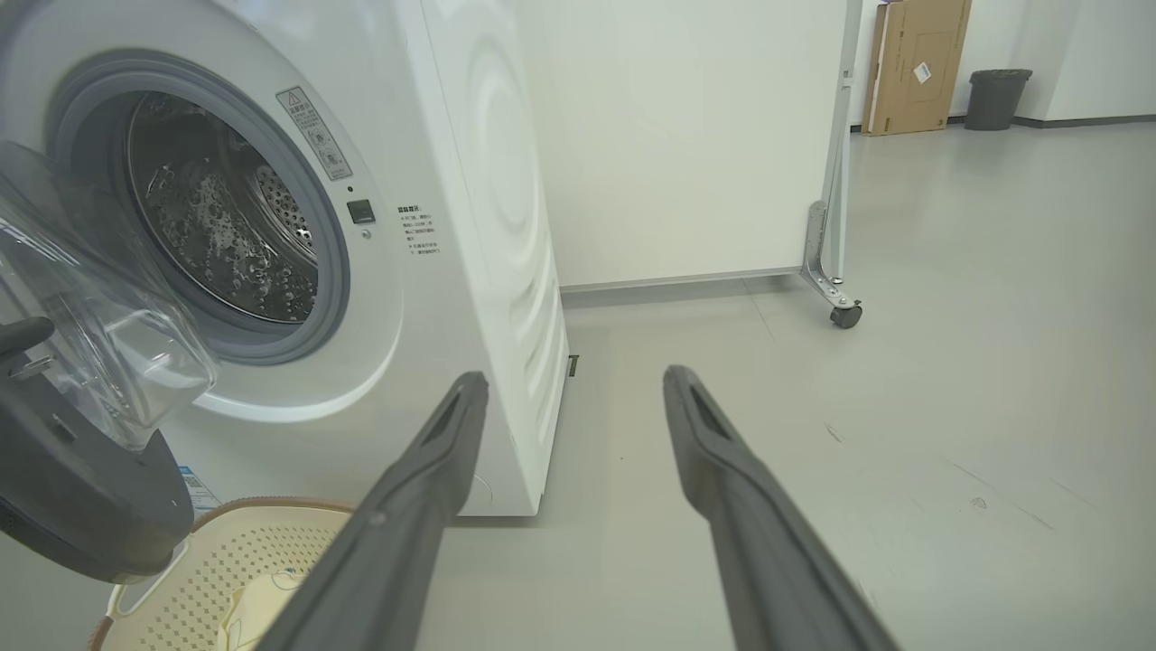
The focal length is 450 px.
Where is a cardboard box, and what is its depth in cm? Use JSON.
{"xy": [918, 63], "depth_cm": 239.1}
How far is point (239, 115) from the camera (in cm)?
38.4
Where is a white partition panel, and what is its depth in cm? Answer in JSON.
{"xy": [703, 136], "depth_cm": 95.4}
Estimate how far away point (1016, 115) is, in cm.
254.4
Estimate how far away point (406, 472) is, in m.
0.08
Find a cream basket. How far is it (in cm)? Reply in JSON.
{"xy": [191, 579], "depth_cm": 52.5}
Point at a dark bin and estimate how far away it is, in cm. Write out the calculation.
Location: (998, 99)
Endpoints: (970, 96), (1018, 102)
Span in pixels = √((1018 - 970)² + (102 - 96)²) = 48 px
True span ≈ 24.9 cm
Depth = focal length × true span / span in pixels = 450 × 24.9 / 48 = 233.4 cm
